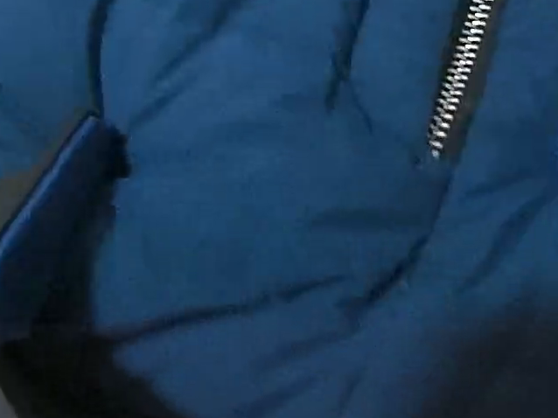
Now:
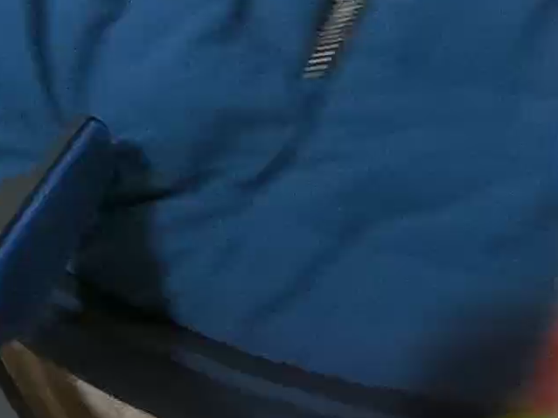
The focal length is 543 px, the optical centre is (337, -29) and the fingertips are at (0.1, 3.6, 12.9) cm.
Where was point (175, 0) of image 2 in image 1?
[259, 57]
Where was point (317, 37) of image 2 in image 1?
[442, 102]
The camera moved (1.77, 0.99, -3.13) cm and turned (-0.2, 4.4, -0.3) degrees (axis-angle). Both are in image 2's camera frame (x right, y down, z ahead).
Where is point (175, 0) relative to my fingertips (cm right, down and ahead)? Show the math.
In image 1: (259, 57)
Lens distortion: small
Without the rotation = (259, 57) rotated by (0.2, -4.4, 0.3) degrees = (215, 56)
Disparity in y = 56 − 0 = 56 px
Pixels from centre = 56 − (-29) = 85 px
Depth = (focal length × move down − pixels from centre × move ahead) ÷ disparity = (543 × 0.99 − 85 × (-3.13)) ÷ 56 = (537.57 − (-266.05)) ÷ 56 = 803.62 ÷ 56 = 14.4 cm
Right of the camera = (x − centre x) × depth ÷ focal length = (175 − 337) × 14.4 ÷ 543 = -4.3 cm
Down from the camera = (y − centre y) × depth ÷ focal length = (0 − (-29)) × 14.4 ÷ 543 = 0.8 cm
Offset = (right, down, depth) − fingertips = (-4.3, 0.8, 14.4) − (0.1, 3.6, 12.9) = (-4.4, -2.8, 1.5) cm
Between the fingers? no
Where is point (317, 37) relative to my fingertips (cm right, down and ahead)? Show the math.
In image 1: (442, 102)
Lens distortion: small
Without the rotation = (442, 102) rotated by (0.2, -4.4, 0.3) degrees = (399, 99)
Disparity in x = 399 − 317 = 82 px
Pixels from centre = 399 − 337 = 62 px
Depth = (focal length × move right − pixels from centre × move ahead) ÷ disparity = (543 × 1.77 − 62 × (-3.13)) ÷ 82 = (961.11 − (-194.06)) ÷ 82 = 1155.17 ÷ 82 = 14.1 cm
Right of the camera = (x − centre x) × depth ÷ focal length = (317 − 337) × 14.1 ÷ 543 = -0.5 cm
Down from the camera = (y − centre y) × depth ÷ focal length = (37 − (-29)) × 14.1 ÷ 543 = 1.7 cm
Offset = (right, down, depth) − fingertips = (-0.5, 1.7, 14.1) − (0.1, 3.6, 12.9) = (-0.6, -1.9, 1.2) cm
Between the fingers? no
